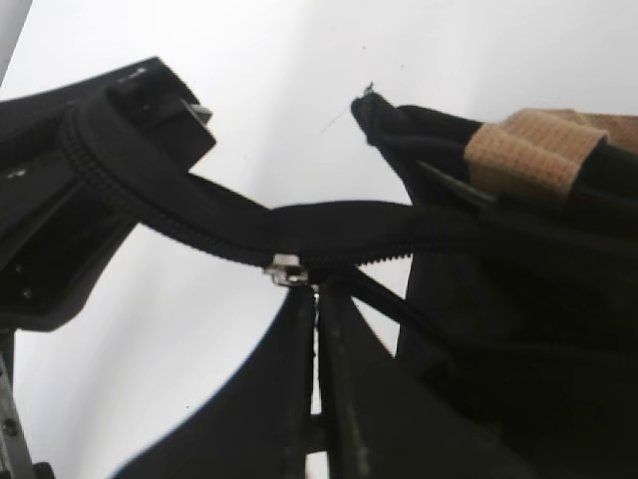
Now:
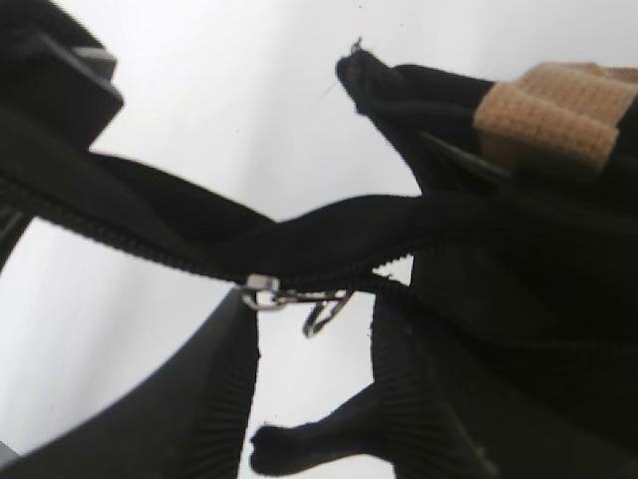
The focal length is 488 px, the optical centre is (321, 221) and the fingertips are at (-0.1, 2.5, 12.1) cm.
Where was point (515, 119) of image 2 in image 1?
[498, 153]
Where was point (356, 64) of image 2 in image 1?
[368, 104]
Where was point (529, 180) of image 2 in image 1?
[509, 204]
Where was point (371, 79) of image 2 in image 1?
[379, 116]
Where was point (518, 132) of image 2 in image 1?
[500, 164]
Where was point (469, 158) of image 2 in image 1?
[460, 185]
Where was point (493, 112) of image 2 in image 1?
[480, 147]
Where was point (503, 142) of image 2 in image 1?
[489, 173]
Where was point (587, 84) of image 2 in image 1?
[561, 128]
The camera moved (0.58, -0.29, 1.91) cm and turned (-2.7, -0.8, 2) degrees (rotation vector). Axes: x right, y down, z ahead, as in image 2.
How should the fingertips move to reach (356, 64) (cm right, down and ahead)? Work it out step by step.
Same point in image 1: (368, 104)
Lens distortion: small
Without the rotation = (368, 104) rotated by (2.7, 0.8, -2) degrees = (371, 77)
Parallax in x = 371 − 356 = 15 px
Pixels from centre = 371 − 321 = 50 px
Depth = (focal length × move right − pixels from centre × move ahead) ÷ parallax = (488 × 0.58 − 50 × 1.91) ÷ 15 = (283.04 − 95.5) ÷ 15 = 187.54 ÷ 15 = 12.5 cm
Right of the camera = (x − centre x) × depth ÷ focal length = (356 − 321) × 12.5 ÷ 488 = 0.9 cm
Down from the camera = (y − centre y) × depth ÷ focal length = (64 − 221) × 12.5 ÷ 488 = -4.0 cm
From the fingertips = (right, down, depth) − fingertips = (0.9, -4.0, 12.5) − (-0.1, 2.5, 12.1) = (1.0, -6.5, 0.4) cm
Between the fingers? no
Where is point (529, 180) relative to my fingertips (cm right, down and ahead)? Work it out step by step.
Same point in image 1: (509, 204)
Lens distortion: small, but the point shifts too little to triangulate reliably
Depth ≈ 10.7 cm
Right of the camera = (x − centre x) × depth ÷ focal length = (529 − 321) × 10.7 ÷ 488 = 4.6 cm
Down from the camera = (y − centre y) × depth ÷ focal length = (180 − 221) × 10.7 ÷ 488 = -0.9 cm
From the fingertips = (right, down, depth) − fingertips = (4.6, -0.9, 10.7) − (-0.1, 2.5, 12.1) = (4.7, -3.4, -1.4) cm
Between the fingers? no
